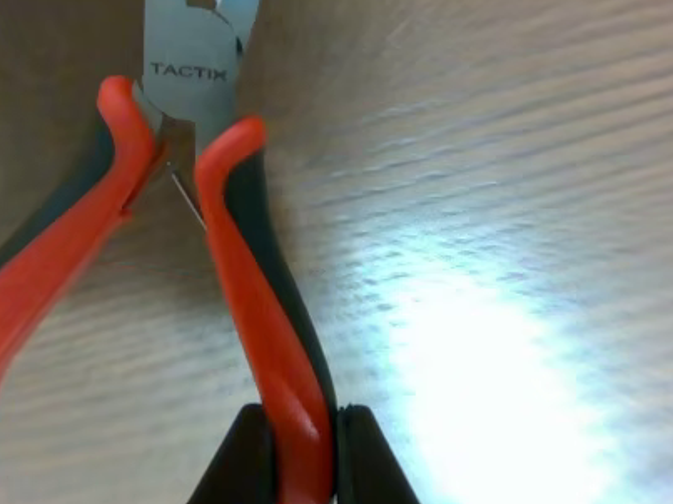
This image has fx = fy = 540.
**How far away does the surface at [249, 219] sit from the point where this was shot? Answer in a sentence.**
From the viewpoint of this photo, the surface at [249, 219] is 0.088 meters away.

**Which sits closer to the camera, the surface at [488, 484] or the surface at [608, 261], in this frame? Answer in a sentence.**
Out of the surface at [488, 484] and the surface at [608, 261], closest to the camera is the surface at [608, 261].

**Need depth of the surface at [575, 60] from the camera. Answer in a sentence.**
The distance between the lens and the surface at [575, 60] is 0.108 meters.

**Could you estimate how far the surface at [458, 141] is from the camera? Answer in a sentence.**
The camera sees the surface at [458, 141] at a depth of 0.112 meters.

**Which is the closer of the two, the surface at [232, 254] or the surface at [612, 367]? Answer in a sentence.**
From the camera's viewpoint, the closer of the surface at [232, 254] and the surface at [612, 367] is the surface at [232, 254].

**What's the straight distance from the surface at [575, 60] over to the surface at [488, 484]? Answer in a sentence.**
The surface at [575, 60] and the surface at [488, 484] are 0.107 meters apart.

